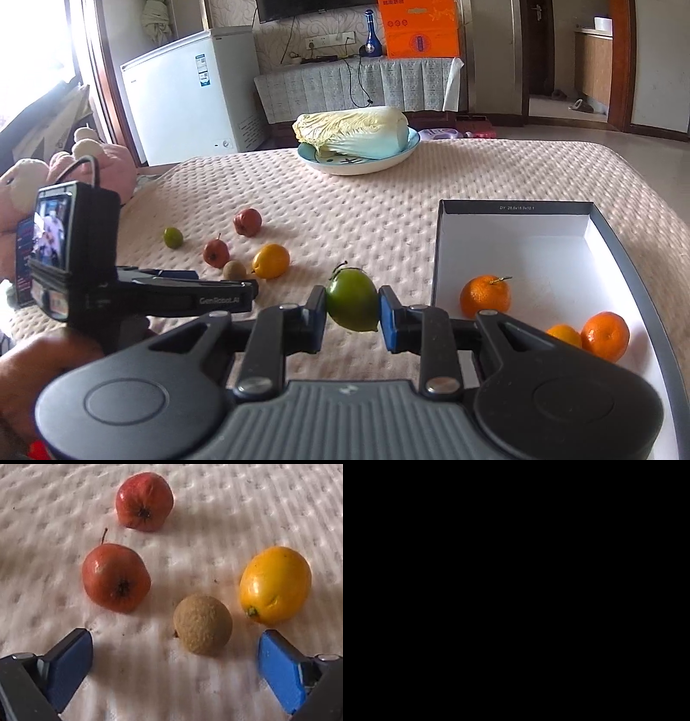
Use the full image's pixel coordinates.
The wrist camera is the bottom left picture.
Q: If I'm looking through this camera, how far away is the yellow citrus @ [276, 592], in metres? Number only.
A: 0.164
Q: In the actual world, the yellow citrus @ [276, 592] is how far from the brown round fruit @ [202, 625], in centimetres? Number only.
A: 3.6
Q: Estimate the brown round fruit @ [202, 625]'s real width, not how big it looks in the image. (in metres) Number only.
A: 0.025
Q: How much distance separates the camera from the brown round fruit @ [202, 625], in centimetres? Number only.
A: 15.4
